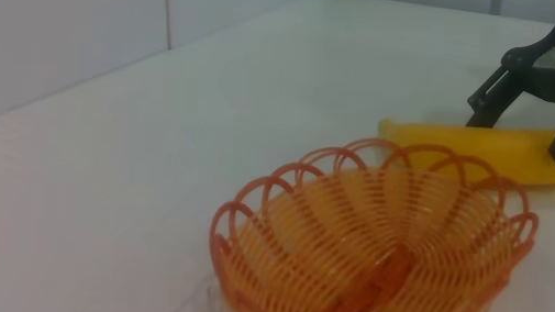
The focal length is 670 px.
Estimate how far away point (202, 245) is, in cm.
37.1
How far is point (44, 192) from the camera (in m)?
0.419
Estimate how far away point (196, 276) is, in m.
0.346
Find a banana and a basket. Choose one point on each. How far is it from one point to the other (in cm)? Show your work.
Banana: at (517, 153), depth ≈ 43.1 cm
Basket: at (361, 259), depth ≈ 34.5 cm
Gap across the image ≈ 11.8 cm
Depth gap = 43.1 − 34.5 = 8.6 cm
Straight-line distance = √(gap across the image² + depth gap²) = √(11.8² + 8.6²) = 14.6 cm
